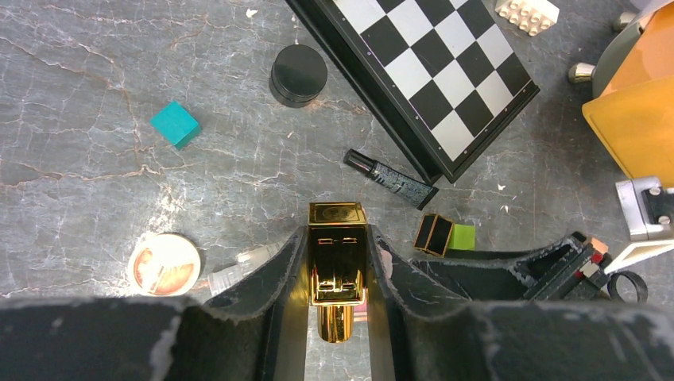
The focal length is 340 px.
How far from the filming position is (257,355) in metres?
0.053

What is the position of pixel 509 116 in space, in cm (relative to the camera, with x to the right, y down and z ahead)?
(17.0, -7.7, 34.8)

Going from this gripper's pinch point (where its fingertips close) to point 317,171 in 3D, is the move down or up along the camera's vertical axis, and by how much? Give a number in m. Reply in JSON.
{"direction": "up", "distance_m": 0.037}

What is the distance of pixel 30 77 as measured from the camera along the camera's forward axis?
9.72 inches

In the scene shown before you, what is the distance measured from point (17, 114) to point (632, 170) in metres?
0.501

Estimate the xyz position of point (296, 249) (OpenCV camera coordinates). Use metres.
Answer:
(-0.015, 0.019, 0.112)

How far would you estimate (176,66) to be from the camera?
281 millimetres

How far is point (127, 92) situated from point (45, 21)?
0.234 ft

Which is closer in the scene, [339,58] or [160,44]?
[160,44]

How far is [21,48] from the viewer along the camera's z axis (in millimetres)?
246

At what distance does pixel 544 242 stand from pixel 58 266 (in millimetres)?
473

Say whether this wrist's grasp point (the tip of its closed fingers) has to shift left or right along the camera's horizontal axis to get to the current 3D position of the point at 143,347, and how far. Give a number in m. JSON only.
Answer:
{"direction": "left", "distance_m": 0.016}

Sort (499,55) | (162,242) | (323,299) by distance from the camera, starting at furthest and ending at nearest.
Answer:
1. (499,55)
2. (162,242)
3. (323,299)

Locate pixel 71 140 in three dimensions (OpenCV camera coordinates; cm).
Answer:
(-20.2, -3.8, 25.3)

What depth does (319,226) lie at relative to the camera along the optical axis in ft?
0.437

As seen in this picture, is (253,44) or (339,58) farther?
(339,58)

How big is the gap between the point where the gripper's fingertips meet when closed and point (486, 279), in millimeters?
150

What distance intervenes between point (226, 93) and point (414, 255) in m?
0.233

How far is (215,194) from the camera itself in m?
0.285

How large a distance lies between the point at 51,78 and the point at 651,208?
42.3cm

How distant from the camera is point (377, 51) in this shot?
30.1 centimetres

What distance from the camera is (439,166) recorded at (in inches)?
12.38

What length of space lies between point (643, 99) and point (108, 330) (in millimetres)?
351

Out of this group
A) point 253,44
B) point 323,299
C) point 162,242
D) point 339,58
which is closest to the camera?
point 323,299

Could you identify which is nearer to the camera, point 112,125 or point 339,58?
point 112,125

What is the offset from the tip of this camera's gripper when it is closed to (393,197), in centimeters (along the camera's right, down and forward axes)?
(5.2, -1.3, 19.2)

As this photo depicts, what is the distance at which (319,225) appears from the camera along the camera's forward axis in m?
0.133
